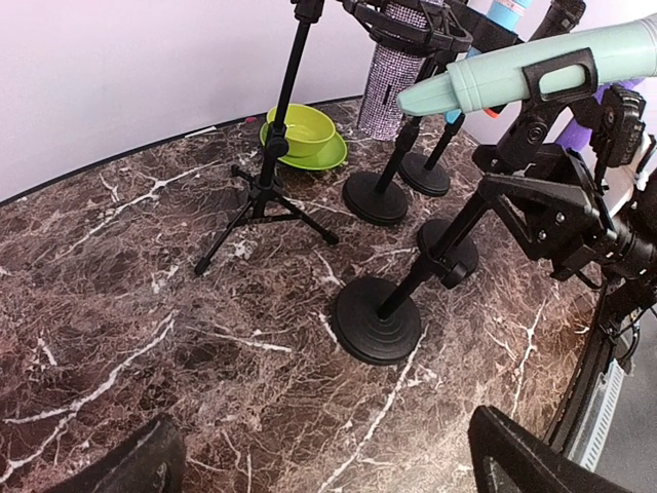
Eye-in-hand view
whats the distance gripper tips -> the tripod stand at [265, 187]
0.336 metres, roughly.
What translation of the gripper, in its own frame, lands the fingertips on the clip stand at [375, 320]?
In the end effector's own frame, reaching the clip stand at [375, 320] takes a move of 0.060 metres to the right, 0.152 metres down and 0.269 metres forward.
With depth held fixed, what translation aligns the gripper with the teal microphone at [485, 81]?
It needs 0.086 metres to the right and 0.103 metres up.
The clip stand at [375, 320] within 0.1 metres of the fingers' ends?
no
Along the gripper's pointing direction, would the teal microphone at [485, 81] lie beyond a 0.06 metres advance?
yes
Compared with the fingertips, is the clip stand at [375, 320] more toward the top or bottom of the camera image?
The clip stand at [375, 320] is nearer the top of the camera image than the fingertips.
